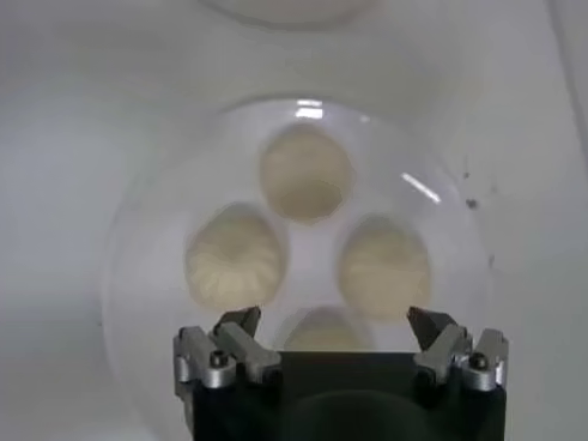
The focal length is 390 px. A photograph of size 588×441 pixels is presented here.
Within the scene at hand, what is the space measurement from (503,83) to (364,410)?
1.232 ft

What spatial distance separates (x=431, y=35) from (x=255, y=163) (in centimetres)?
22.4

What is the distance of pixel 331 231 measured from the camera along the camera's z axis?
1.112 feet

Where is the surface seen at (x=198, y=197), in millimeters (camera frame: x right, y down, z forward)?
(-79, -19, 331)

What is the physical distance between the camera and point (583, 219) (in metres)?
0.361

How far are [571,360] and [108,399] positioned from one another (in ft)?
1.281

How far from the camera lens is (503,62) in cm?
38.7

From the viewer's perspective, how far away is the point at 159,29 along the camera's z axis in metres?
0.364

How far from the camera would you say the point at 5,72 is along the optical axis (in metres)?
0.345

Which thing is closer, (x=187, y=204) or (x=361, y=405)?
(x=361, y=405)

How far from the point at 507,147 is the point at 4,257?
1.464 feet

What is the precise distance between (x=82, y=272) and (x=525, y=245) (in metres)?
0.382

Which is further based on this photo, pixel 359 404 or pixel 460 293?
pixel 460 293

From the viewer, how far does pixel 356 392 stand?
13.7cm

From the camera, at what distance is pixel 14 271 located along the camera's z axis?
1.030 ft

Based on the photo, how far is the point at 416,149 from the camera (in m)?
0.353

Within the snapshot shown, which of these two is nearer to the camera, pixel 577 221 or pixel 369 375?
pixel 369 375

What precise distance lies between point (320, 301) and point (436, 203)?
137 millimetres

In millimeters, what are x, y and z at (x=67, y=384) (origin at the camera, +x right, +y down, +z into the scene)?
(-169, 122, 301)

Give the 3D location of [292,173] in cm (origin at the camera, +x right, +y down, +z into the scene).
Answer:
(-0.1, -4.1, 34.4)

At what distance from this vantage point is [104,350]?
1.008 ft
